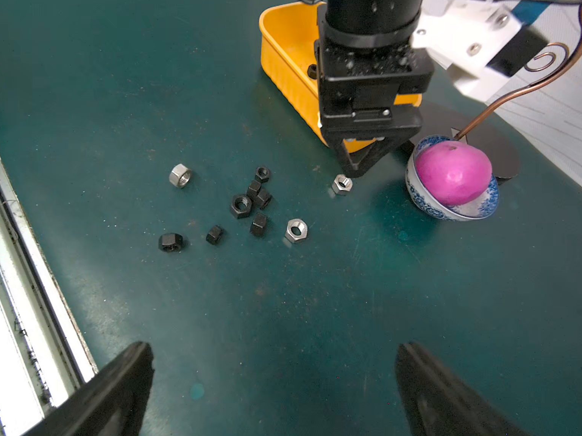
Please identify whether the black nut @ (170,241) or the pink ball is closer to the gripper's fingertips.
black nut

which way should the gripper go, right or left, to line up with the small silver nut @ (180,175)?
left

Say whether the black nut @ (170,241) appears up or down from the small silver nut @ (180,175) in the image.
down

